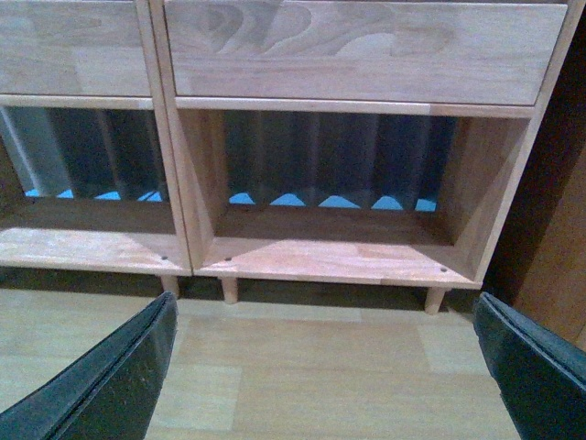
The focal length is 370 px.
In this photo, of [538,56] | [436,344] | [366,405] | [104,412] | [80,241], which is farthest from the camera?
[80,241]

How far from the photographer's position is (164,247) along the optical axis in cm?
84.4

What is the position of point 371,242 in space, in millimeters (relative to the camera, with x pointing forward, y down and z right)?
(868, 44, 186)

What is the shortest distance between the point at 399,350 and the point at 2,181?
1.052m

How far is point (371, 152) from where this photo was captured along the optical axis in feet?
3.024

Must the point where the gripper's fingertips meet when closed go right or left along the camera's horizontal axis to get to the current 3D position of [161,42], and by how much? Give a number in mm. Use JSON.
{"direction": "left", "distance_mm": 197}

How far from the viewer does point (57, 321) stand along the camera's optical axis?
80.1 centimetres

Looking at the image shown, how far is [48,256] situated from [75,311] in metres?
0.139

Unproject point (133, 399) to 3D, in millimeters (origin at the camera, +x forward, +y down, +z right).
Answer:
(78, 38, -35)

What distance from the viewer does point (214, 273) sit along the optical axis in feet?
2.592

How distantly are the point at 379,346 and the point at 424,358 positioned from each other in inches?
3.58

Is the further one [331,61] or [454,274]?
[454,274]

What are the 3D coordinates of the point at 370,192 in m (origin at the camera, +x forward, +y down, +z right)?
(0.973, -0.082, 0.206)

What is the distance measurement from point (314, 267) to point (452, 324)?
0.334 metres

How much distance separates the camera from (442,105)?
1.781ft

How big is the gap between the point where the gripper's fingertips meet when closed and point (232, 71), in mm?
510

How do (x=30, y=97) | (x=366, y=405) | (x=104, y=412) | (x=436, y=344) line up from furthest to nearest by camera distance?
(x=436, y=344) → (x=366, y=405) → (x=30, y=97) → (x=104, y=412)

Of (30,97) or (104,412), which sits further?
(30,97)

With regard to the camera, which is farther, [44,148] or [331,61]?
[44,148]

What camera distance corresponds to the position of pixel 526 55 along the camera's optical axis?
1.652 ft

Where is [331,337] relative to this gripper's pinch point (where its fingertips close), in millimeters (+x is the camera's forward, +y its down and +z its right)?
(682, 222, 76)

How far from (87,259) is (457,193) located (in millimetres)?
834

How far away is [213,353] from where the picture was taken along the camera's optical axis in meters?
0.747

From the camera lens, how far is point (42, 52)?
53.8cm

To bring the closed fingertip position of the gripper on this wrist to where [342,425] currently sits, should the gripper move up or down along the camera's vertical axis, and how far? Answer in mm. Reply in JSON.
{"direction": "down", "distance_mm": 327}

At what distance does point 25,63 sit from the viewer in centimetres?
54.7
